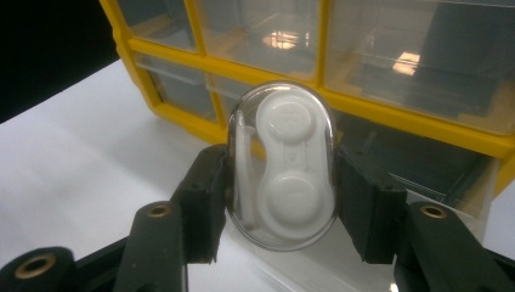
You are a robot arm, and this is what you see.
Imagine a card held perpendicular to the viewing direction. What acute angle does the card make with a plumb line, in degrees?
46°
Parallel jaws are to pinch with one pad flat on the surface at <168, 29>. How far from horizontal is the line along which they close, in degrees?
38°
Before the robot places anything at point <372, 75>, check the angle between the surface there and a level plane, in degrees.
86°
